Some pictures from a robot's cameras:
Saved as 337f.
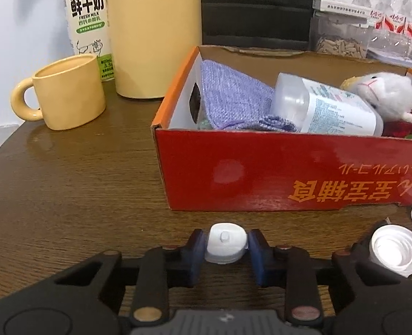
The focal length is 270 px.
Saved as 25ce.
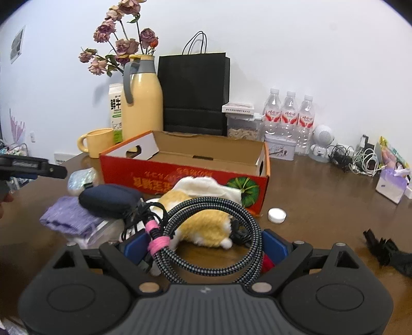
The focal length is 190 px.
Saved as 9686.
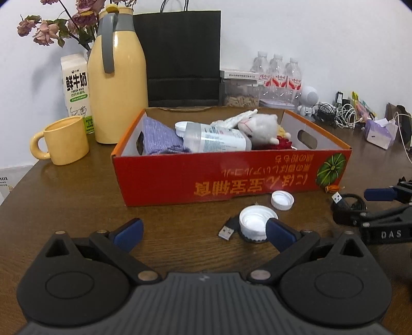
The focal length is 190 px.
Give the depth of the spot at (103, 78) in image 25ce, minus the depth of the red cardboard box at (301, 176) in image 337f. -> 57.3cm
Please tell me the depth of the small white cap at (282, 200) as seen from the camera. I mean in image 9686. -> ~22.9cm
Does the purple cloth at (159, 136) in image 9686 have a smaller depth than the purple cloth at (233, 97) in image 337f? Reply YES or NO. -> NO
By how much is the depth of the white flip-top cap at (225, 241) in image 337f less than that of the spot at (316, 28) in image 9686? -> 35.1cm
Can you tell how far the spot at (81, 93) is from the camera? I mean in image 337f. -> ~30.2cm
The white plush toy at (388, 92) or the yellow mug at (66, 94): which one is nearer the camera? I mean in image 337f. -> The white plush toy
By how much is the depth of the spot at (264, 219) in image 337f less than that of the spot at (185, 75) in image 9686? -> 28.1cm
